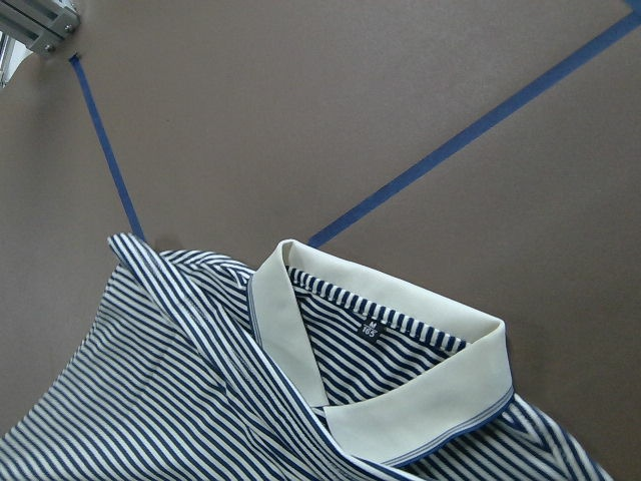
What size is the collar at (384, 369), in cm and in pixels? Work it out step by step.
True size ≈ 16.1 cm
Edge pixels: (253, 317), (495, 414)
Size in pixels = √((495 − 253)² + (414 − 317)²) = 261 px
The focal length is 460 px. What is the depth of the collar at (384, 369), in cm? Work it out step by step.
Distance from the camera = focal length × true size / size in pixels = 460 × 16.1 / 261 = 28.4 cm
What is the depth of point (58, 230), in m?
0.467
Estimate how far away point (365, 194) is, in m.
0.334
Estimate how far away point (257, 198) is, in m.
0.372
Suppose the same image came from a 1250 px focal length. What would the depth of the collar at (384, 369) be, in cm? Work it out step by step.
Distance from the camera = focal length × true size / size in pixels = 1250 × 16.1 / 261 = 77.1 cm
